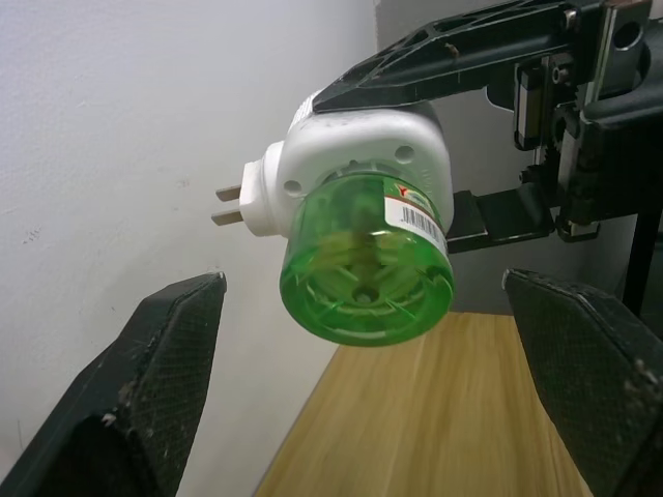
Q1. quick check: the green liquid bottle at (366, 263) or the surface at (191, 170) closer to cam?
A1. green liquid bottle at (366, 263)

